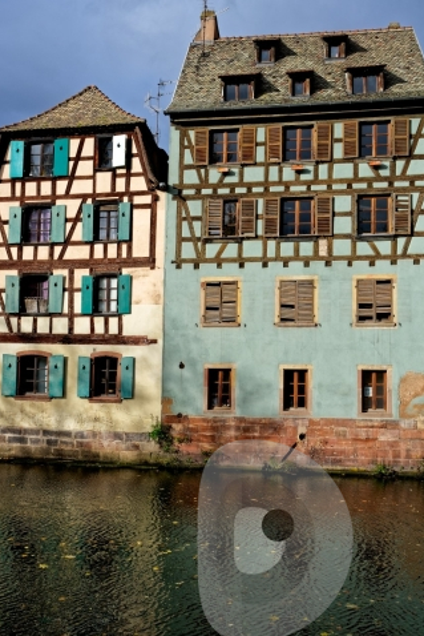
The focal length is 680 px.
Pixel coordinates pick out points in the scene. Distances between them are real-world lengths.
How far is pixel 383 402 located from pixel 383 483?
105 inches

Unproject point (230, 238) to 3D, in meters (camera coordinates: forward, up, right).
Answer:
(21.36, 2.50, 0.59)

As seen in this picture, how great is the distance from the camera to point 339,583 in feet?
31.8

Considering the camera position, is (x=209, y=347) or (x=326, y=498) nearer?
(x=326, y=498)

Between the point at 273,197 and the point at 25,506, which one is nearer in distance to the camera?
the point at 25,506

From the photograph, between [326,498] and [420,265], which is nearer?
[326,498]

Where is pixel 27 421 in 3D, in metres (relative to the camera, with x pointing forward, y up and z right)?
(22.22, -3.40, -6.10)

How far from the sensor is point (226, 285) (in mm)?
21295

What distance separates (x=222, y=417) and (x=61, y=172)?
9.75 meters

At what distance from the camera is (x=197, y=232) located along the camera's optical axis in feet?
70.9

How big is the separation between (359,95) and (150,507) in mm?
14086

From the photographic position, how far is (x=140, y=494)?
16341 millimetres

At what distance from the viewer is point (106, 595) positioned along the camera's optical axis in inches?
356

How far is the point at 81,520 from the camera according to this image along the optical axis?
13238 millimetres

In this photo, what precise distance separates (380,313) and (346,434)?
12.4 ft

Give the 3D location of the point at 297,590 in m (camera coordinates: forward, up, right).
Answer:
(9.38, -3.79, 1.19)

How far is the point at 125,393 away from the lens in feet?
70.4

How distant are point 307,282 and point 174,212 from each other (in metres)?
4.85

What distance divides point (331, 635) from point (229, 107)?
17164 mm

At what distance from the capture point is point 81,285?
73.1ft

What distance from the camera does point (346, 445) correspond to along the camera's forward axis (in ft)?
65.9
